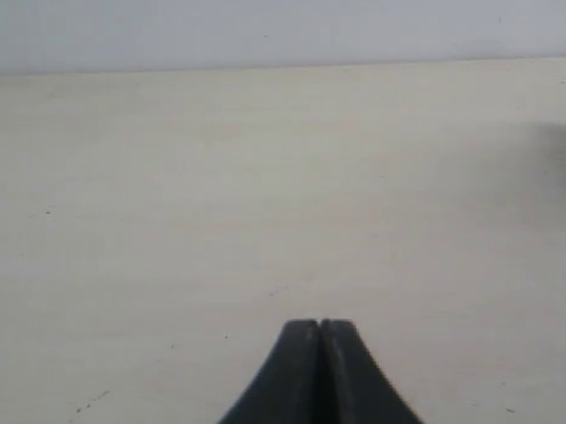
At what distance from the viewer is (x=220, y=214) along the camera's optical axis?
44.8 cm

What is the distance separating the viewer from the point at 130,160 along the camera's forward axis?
0.518m

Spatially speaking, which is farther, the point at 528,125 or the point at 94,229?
the point at 528,125

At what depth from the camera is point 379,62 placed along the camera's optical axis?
2.185ft

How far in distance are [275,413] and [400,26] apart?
61.9cm

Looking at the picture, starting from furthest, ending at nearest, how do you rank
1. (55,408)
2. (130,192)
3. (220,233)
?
(130,192) > (220,233) > (55,408)

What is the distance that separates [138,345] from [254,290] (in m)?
0.076

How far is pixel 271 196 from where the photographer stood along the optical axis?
46.4 cm

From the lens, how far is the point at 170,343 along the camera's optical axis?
1.149 ft

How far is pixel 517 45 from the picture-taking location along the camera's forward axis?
25.92 inches

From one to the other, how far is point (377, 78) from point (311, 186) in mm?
216

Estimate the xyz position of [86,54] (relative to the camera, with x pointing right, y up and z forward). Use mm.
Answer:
(-210, 169, 661)

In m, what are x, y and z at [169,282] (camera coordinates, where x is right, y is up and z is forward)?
(-0.073, -0.045, 0.392)

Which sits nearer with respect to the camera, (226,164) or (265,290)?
(265,290)

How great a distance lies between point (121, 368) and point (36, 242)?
142mm

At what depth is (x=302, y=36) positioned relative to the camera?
0.648 m

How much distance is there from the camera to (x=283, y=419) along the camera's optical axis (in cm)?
8.0

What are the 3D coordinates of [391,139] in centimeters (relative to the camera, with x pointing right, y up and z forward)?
(9.6, 6.4, 52.6)

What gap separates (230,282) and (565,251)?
0.223 meters

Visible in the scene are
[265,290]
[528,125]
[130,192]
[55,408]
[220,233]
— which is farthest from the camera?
[528,125]

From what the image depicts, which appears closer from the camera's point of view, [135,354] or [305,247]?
[135,354]

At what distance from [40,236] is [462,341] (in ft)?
0.970

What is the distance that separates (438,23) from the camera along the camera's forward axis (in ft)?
2.103
